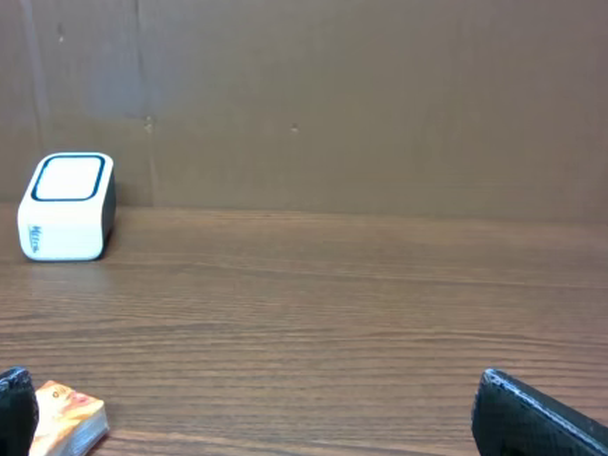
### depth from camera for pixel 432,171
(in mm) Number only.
631

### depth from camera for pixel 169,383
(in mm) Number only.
335

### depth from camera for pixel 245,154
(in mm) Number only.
606

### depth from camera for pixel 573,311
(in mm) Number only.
470

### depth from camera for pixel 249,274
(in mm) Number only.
483

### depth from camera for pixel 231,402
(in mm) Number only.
326

